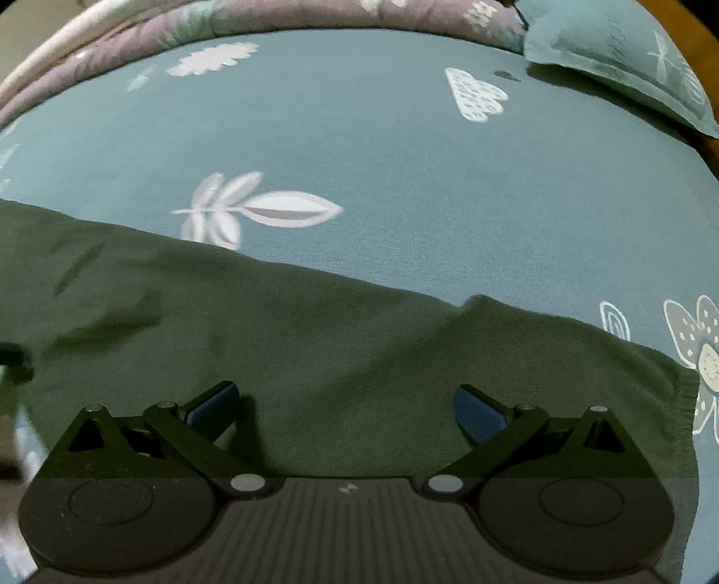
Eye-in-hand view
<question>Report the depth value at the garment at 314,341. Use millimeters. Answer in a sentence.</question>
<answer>In this image, the depth of the garment at 314,341 is roughly 165 millimeters.</answer>
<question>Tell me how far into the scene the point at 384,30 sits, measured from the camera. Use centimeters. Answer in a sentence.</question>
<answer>The camera is separated from the point at 384,30 by 41.9 centimeters.</answer>
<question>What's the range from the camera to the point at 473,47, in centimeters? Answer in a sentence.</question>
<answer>In this image, the depth of the point at 473,47 is roughly 39.3 centimeters.</answer>
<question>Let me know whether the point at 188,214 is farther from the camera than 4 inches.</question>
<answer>Yep.</answer>
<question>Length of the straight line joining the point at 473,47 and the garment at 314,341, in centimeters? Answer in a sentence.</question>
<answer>The real-world distance between the point at 473,47 and the garment at 314,341 is approximately 53.6 centimeters.</answer>
